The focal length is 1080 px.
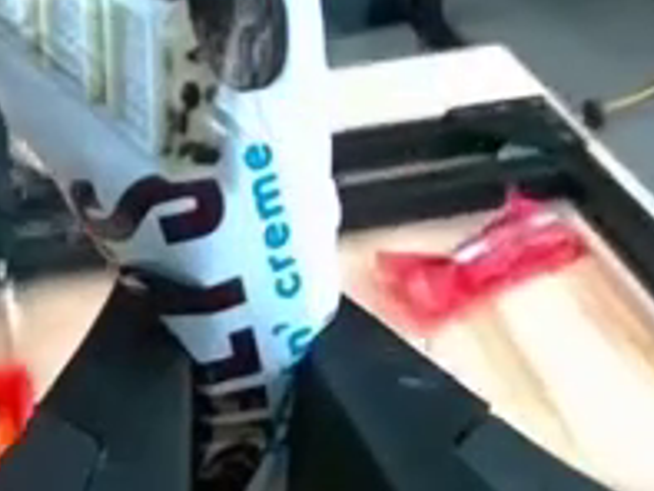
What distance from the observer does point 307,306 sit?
0.090m

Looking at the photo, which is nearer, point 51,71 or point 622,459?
point 51,71

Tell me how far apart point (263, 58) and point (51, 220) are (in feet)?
1.686

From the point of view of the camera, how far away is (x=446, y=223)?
604 millimetres

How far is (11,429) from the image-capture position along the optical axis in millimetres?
408

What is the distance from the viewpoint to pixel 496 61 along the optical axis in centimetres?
74.7

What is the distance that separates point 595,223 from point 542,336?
98mm

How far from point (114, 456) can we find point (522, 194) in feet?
1.824

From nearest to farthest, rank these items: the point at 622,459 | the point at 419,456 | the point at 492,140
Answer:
the point at 419,456, the point at 622,459, the point at 492,140

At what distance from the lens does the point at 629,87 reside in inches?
98.10

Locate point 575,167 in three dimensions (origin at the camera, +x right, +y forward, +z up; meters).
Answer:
(0.133, 0.617, 0.044)

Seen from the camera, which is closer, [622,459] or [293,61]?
[293,61]

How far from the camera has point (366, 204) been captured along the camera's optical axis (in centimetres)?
59.9

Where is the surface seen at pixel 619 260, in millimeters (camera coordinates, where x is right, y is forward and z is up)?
(144, 576, -6)

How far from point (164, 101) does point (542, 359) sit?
0.456m

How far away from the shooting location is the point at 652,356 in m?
0.520

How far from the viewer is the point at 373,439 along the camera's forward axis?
0.074 metres

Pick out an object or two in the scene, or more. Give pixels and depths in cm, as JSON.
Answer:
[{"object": "blue-and-white candy bar", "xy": [151, 107], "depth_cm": 7.9}]
